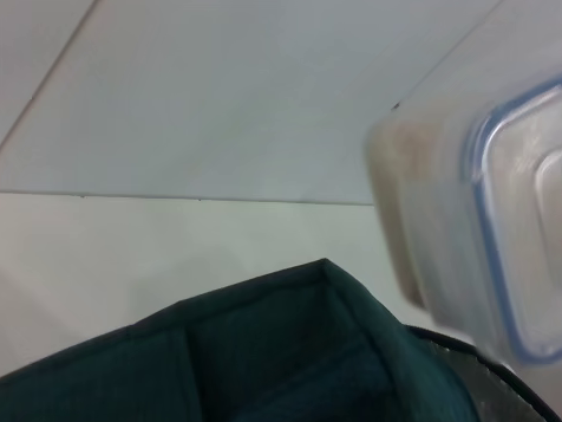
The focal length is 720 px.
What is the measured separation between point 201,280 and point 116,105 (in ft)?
0.525

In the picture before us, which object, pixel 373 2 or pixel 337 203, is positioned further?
pixel 337 203

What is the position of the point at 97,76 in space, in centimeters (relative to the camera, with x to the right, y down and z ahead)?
(-10.7, -7.9, 42.0)

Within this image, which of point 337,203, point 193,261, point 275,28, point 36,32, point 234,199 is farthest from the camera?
point 337,203

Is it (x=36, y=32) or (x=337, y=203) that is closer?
(x=36, y=32)

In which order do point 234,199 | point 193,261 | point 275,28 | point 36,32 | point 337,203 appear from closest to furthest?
1. point 36,32
2. point 275,28
3. point 193,261
4. point 234,199
5. point 337,203

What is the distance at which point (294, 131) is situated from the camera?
612mm

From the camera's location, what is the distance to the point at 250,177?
640 mm

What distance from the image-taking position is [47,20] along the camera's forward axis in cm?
36.6

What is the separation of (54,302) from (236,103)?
7.63 inches

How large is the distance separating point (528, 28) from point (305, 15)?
11.86 inches

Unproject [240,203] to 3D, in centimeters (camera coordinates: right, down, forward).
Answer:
(-3.8, -0.7, 66.5)

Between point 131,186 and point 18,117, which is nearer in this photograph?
point 18,117

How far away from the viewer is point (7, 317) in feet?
1.322

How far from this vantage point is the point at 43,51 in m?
0.381

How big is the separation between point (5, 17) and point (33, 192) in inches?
6.17

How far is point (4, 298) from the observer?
1.345 ft

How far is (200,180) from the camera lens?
1.945ft

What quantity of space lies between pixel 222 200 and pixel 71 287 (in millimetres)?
218

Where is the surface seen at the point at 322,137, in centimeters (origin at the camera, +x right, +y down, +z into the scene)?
(3.8, -6.6, 65.1)

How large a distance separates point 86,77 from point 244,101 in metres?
0.142

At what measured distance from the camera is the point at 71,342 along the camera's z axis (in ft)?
1.387

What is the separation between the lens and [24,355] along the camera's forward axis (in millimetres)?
394
